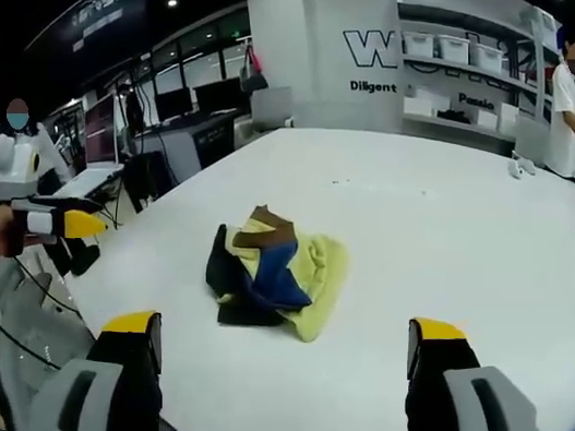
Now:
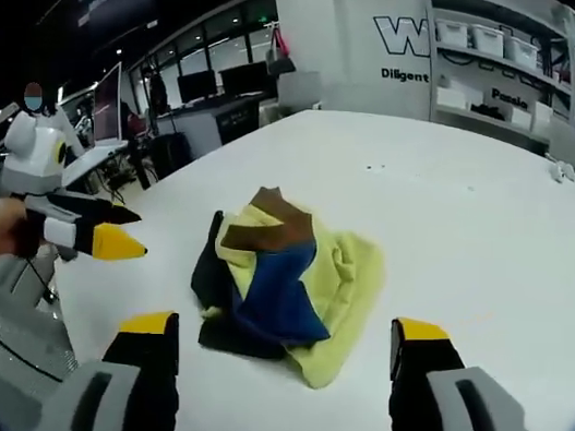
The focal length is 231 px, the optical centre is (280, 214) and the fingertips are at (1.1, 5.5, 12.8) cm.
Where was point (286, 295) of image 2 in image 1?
[279, 277]
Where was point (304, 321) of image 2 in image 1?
[294, 293]
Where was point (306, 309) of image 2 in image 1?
[293, 285]
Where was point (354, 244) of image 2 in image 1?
[324, 243]
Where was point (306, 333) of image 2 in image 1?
[295, 300]
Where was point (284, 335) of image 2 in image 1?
[281, 303]
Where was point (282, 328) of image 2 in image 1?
[279, 298]
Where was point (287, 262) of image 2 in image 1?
[279, 254]
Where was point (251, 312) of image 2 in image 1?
[259, 289]
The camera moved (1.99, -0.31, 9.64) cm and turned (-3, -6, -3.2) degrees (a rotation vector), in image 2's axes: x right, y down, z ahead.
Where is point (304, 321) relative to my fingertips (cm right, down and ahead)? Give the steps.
Match in image 1: (294, 293)
Lens distortion: too large to triangulate
Estimated depth ≈ 16.9 cm
Right of the camera ≈ 2.0 cm
Down from the camera ≈ 8.5 cm
From the fingertips = (right, down, depth) - fingertips = (2.0, 8.5, 16.9) - (1.1, 5.5, 12.8) = (0.9, 3.0, 4.1) cm
Is that point where the fingertips would close? no
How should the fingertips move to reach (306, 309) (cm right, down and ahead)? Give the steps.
Match in image 1: (293, 285)
Lens distortion: small
Without the rotation = (293, 285) rotated by (3, 6, 3.2) degrees = (313, 274)
Shift in y = 274 - 309 = -35 px
Pixels from centre = 274 - 214 = 60 px
Depth = (focal length * move down - pixels from centre * move ahead) / shift = (231 * (-0.31) - 60 * 9.64) / (-35) = (-71.61 - 578.4) / (-35) = -650.01 / (-35) = 18.6 cm
Right of the camera ≈ 2.2 cm
Down from the camera ≈ 8.2 cm
From the fingertips = (right, down, depth) - fingertips = (2.2, 8.2, 18.6) - (1.1, 5.5, 12.8) = (1.1, 2.7, 5.8) cm
Is that point where the fingertips would close? no
